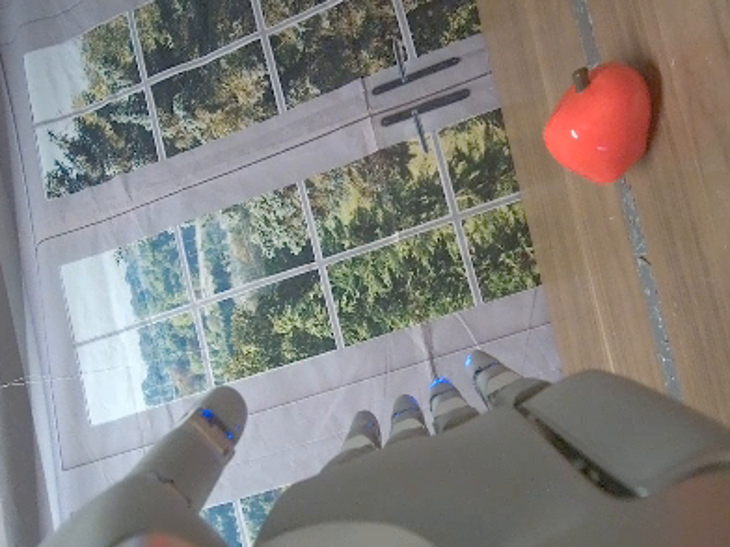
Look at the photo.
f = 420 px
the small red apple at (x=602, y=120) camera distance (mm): 239
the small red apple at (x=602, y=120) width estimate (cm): 5.7
